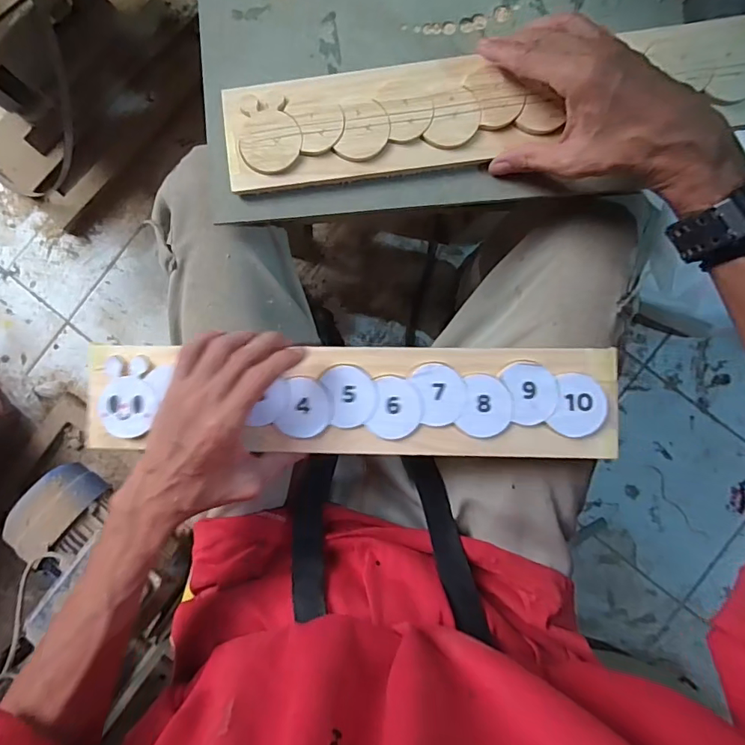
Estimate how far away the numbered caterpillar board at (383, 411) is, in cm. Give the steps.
Opposite edges: (89, 398), (617, 405)
Actual size: about 40.4 cm
Apparent size = sqrt((617 - 89)^2 + (405 - 398)^2) = 528 px
Focal length: about 480 px
Distance from the camera = focal length * actual size / apparent size = 480 * 40.4 / 528 = 36.7 cm
